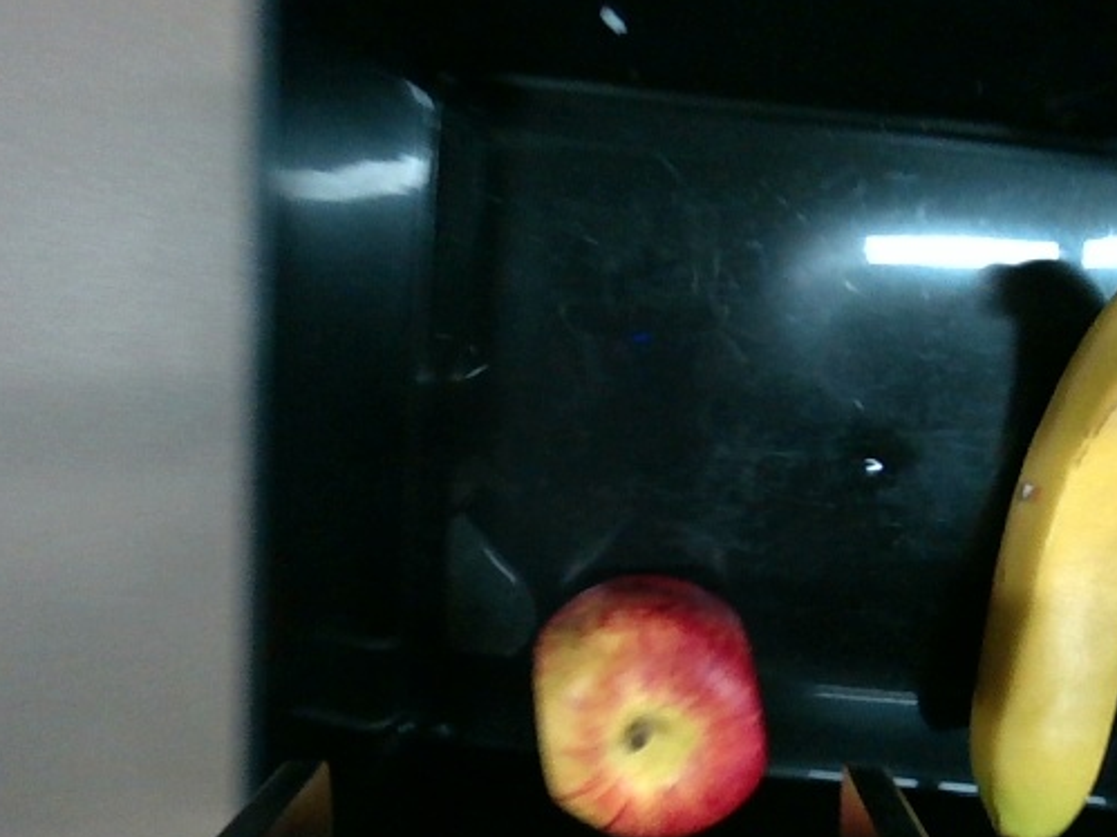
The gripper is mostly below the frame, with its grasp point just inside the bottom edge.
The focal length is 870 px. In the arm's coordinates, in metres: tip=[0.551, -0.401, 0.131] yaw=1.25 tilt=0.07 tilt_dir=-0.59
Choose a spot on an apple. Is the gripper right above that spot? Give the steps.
Apple: pixel (648, 706)
Spot straight below the gripper: (605, 687)
Gap right in the picture ≈ 0.011 m
Gap up in the picture ≈ -0.005 m
Picture right, in the arm's axes = (cos(yaw), sin(yaw)) = (cos(1.25), sin(1.25)) = (0.315, 0.949)
Picture up, in the arm's axes = (-sin(yaw), cos(yaw)) = (-0.949, 0.315)
Move = gap right * picture right + gap up * picture up = 0.011 * (0.315, 0.949) + (-0.005) * (-0.949, 0.315) = (0.008, 0.009) m
Target = tip + move = (0.551, -0.401) + (0.008, 0.009) = (0.559, -0.392) m
Distance to move = sqrt(0.008^2 + 0.009^2) = 0.012 m
Lined up (within 0.02 m)? 0.012 < 0.02, so yes
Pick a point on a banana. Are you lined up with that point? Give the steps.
Banana: pixel (1104, 544)
Spot straight below the gripper: (605, 687)
Gap right in the picture ≈ 0.142 m
Gap up in the picture ≈ 0.028 m
Picture right, in the arm's axes = (cos(yaw), sin(yaw)) = (cos(1.25), sin(1.25)) = (0.315, 0.949)
Picture up, in the arm's axes = (-sin(yaw), cos(yaw)) = (-0.949, 0.315)
Move = gap right * picture right + gap up * picture up = 0.142 * (0.315, 0.949) + 0.028 * (-0.949, 0.315) = (0.018, 0.144) m
Target = tip + move = (0.551, -0.401) + (0.018, 0.144) = (0.569, -0.257) m
Distance to move = sqrt(0.018^2 + 0.144^2) = 0.145 m
Lined up (within 0.02 m)? 0.145 >= 0.02, so no
